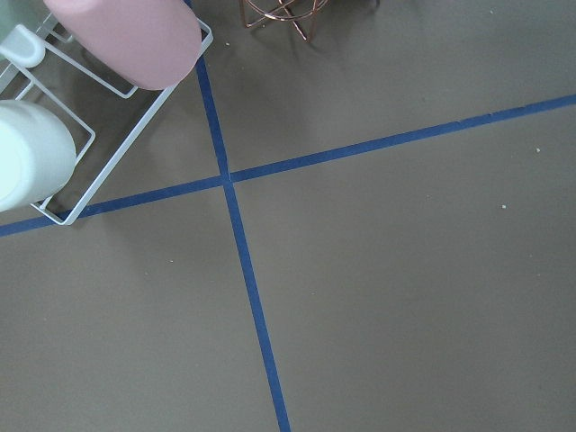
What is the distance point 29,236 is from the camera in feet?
1.268

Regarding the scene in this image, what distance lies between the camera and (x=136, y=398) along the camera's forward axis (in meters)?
0.385

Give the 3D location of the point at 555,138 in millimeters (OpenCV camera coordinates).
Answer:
(264, -79, 412)

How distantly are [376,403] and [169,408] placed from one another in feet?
0.634

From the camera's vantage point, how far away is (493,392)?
40.1 centimetres

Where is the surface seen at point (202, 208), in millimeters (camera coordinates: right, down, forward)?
(-81, -10, 395)

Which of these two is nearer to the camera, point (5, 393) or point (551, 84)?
point (5, 393)

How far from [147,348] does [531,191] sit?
1.304 ft

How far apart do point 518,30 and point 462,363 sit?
13.12 inches

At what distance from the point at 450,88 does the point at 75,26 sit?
32.8 cm

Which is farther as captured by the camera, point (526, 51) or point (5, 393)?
point (526, 51)

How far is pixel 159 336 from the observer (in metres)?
0.389

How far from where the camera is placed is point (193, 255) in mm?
393

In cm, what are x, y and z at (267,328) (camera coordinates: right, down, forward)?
(-1.9, 10.3, 39.3)

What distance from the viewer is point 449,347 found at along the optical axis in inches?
15.76

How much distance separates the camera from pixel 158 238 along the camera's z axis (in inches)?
15.43

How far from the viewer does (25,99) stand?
391 millimetres

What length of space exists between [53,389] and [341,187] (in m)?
0.326

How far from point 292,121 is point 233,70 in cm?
7.4

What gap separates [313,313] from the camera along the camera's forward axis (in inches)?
15.59
